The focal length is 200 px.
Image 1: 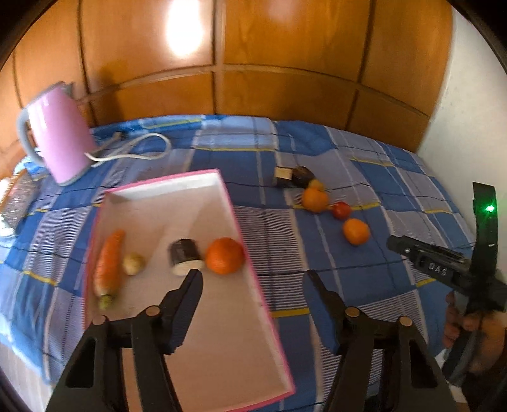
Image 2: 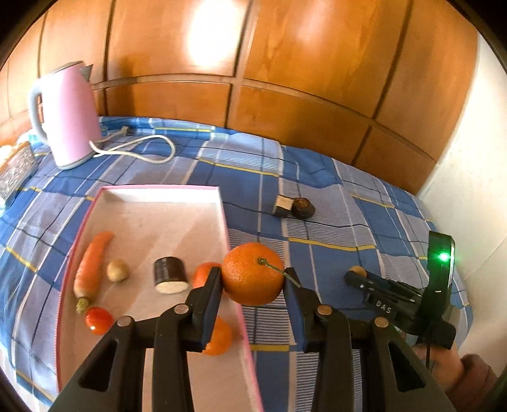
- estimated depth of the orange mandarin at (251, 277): 10.1 centimetres
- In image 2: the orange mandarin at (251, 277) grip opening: 3.5 centimetres
